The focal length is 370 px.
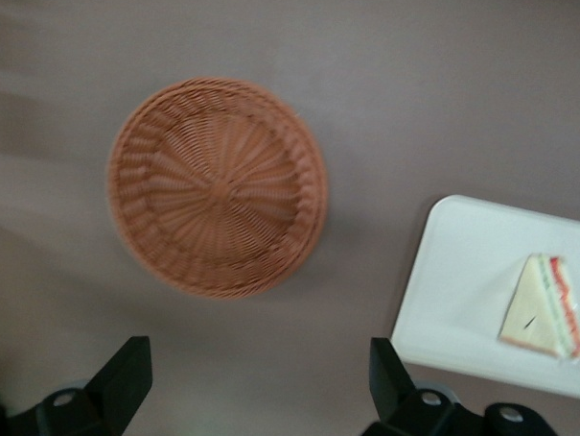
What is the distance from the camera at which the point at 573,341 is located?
1.544ft

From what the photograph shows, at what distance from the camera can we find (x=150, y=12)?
1.630 ft

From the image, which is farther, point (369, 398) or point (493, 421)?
point (369, 398)

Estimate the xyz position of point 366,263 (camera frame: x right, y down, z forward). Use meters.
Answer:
(0.115, 0.068, 0.557)

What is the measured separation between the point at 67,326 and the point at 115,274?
12.9cm

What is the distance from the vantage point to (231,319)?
58.7 centimetres

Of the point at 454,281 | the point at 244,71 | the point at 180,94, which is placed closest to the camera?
the point at 180,94

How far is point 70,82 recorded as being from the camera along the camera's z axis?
0.52 meters

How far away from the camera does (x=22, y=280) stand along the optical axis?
1.934ft

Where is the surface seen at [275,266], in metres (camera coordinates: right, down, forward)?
(-0.020, 0.067, 0.515)

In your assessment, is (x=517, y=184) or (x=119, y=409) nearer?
(x=119, y=409)

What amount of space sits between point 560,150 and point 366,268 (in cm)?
31.3

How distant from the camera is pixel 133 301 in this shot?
1.930ft

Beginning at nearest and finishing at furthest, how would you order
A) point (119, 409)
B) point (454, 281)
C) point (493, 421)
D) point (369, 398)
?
point (493, 421) → point (119, 409) → point (454, 281) → point (369, 398)

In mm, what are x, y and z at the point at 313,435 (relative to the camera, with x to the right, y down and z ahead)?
(41, 370, 626)

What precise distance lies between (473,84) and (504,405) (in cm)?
49.9

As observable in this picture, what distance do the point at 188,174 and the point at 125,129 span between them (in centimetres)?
9.9

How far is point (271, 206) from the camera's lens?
1.737ft

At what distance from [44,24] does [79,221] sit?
27.3cm

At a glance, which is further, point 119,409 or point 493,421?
point 119,409

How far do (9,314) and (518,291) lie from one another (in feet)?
2.64

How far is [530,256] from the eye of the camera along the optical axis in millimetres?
541

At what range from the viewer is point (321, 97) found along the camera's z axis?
0.51 metres
